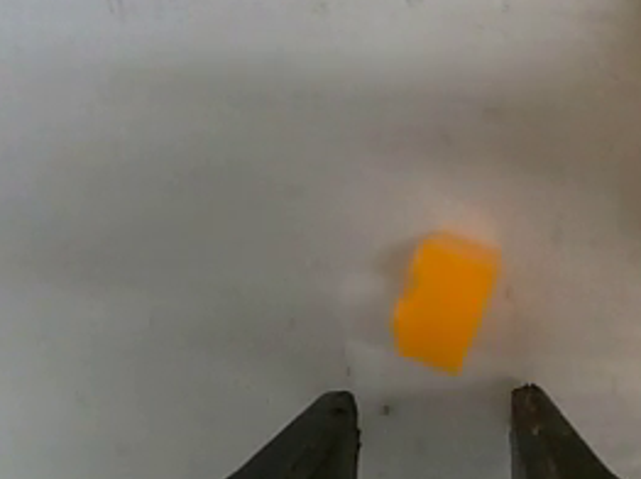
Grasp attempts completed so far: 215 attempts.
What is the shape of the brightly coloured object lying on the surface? Roughly a rectangular block
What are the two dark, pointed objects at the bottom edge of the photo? Gripper fingers
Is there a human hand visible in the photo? No, there is no human hand visible in the photo.
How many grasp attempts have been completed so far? 215 attempts
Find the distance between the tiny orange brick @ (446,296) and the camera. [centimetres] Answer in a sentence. The camera is 14 centimetres from the tiny orange brick @ (446,296).
